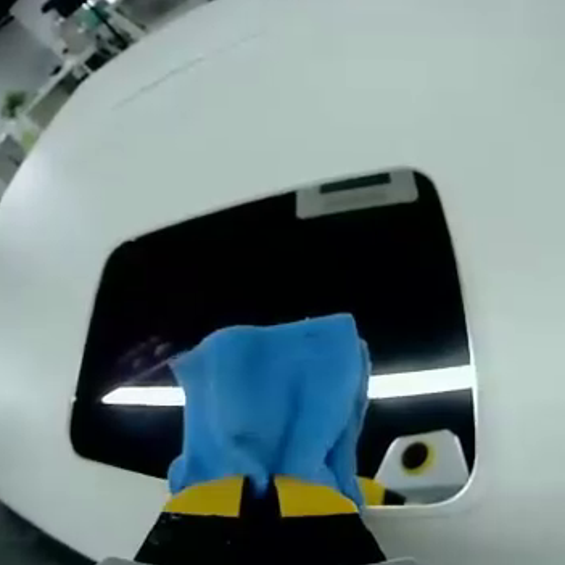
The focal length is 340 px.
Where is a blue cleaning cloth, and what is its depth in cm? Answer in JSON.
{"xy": [276, 395], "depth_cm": 11.1}
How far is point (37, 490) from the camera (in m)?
0.209
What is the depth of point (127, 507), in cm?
16.5
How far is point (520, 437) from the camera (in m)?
0.092
